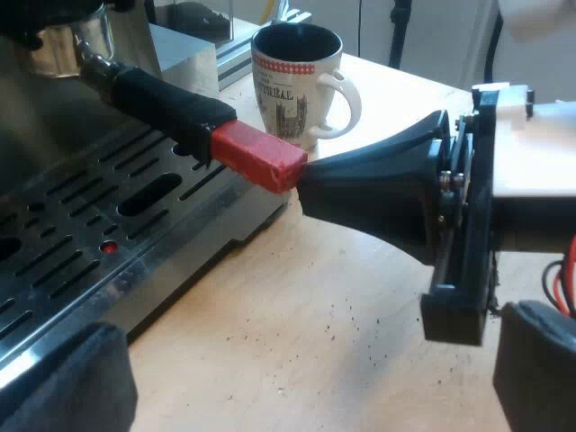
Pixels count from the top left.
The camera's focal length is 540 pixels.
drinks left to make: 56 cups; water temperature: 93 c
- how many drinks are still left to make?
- 56 cups
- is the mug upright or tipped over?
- upright
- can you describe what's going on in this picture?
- a robot gripper with black jaws is at the red end of a black handle attached to a metal coffee machine. the machine has a slotted steel tray and sits on a light wooden surface. there are some cables in the background.
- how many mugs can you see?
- there is one mug.
- Distance from camera to the mug at pixel column 298, row 72: does it exceed 30 centimeters? Return a boolean.
- true
